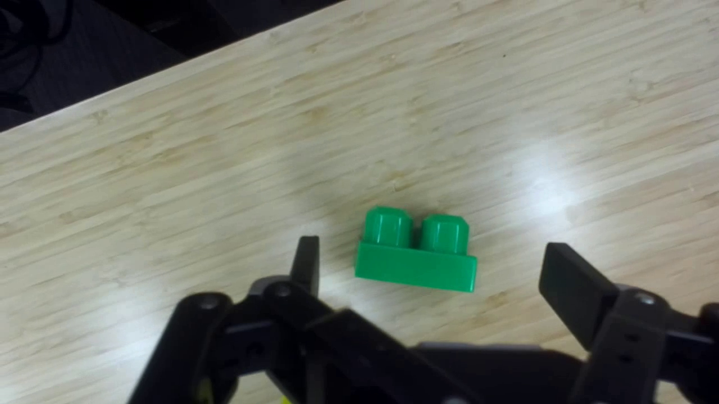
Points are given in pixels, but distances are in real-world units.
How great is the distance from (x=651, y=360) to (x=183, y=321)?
103mm

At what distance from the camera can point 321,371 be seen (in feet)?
0.309

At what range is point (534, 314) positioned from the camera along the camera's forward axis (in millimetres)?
266

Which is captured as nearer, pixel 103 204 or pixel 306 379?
pixel 306 379

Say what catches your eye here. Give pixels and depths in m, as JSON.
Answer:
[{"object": "green block", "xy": [416, 268], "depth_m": 0.229}]

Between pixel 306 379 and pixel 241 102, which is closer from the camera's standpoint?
pixel 306 379

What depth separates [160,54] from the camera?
3.404ft

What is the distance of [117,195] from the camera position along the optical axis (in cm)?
25.2

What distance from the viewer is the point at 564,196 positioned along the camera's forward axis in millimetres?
257

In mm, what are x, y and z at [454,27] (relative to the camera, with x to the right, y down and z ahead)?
(56, -104, 242)

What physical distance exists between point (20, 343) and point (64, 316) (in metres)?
0.035

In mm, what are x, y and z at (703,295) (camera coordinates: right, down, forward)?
(222, 59, 266)

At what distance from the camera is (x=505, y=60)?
245mm

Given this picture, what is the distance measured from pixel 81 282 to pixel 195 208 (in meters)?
0.087

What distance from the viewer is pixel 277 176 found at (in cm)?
25.2

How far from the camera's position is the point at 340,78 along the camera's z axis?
0.245 m

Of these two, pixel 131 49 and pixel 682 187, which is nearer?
pixel 682 187

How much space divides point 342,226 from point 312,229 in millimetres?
19
